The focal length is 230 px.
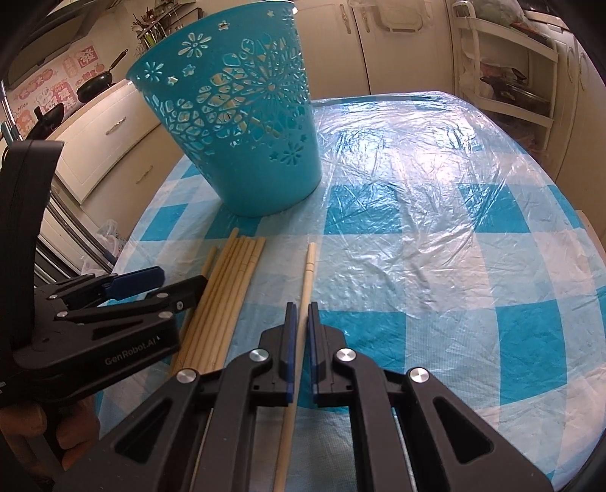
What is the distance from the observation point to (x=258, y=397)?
0.211 feet

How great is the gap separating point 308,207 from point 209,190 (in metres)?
0.133

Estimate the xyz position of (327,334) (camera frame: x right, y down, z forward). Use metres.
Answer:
(0.010, 0.033, 0.092)

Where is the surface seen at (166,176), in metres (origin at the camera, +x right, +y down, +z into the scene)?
(-0.795, -0.450, 1.134)

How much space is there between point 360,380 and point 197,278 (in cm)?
12.9

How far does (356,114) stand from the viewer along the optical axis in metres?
0.269

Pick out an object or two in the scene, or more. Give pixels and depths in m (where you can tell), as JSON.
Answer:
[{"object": "shelf rack", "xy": [508, 76]}, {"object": "lone chopstick", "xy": [305, 299]}, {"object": "table", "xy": [436, 235], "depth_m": 0.136}]

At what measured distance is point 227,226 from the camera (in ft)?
0.648

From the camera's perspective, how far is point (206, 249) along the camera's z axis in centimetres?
18.7

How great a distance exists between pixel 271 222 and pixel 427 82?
0.950 meters

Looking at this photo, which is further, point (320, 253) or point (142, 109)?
point (142, 109)

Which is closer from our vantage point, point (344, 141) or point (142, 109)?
point (344, 141)

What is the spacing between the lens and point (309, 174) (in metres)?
0.181

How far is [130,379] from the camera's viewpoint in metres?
0.124

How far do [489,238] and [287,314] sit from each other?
141 mm

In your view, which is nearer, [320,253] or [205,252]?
[320,253]

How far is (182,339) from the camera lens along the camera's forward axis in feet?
0.437

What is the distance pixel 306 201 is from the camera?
0.189 meters
